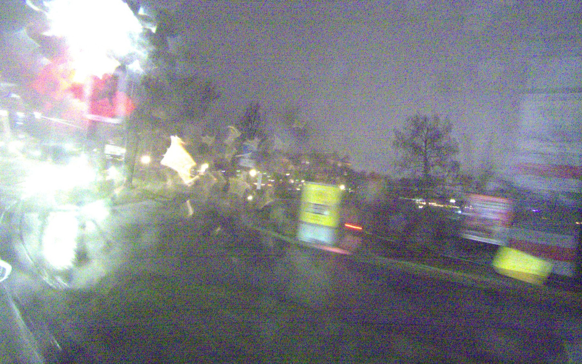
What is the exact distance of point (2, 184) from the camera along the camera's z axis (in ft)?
38.9

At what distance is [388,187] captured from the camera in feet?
35.1

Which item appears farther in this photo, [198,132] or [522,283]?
[198,132]

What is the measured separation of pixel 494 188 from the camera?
28.7 feet

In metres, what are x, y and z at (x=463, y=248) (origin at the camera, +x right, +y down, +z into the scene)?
(4.74, 1.56, 8.29)

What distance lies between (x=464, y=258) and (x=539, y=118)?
21.9 ft

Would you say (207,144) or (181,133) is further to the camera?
(207,144)

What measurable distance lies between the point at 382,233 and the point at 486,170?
3.95 m

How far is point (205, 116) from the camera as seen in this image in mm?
16003

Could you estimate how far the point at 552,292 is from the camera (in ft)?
18.2

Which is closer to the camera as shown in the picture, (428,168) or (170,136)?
(170,136)

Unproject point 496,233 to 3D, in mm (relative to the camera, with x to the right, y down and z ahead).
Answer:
(5297, 1079, 7745)

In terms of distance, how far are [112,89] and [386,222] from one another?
8.86 m

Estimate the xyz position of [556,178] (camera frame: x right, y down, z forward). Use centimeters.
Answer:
(209, -9, 237)

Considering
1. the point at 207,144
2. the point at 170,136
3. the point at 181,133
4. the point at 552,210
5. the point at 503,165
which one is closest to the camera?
the point at 552,210

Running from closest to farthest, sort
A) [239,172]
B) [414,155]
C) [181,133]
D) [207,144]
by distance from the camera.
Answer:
[239,172], [181,133], [414,155], [207,144]

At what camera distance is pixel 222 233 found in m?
7.76

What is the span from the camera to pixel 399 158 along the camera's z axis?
36.1m

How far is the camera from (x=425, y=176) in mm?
33546

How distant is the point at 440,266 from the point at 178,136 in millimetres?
24587

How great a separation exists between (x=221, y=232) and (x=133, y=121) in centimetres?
1088

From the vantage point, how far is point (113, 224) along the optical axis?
7086 mm

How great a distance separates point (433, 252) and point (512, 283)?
2937 millimetres
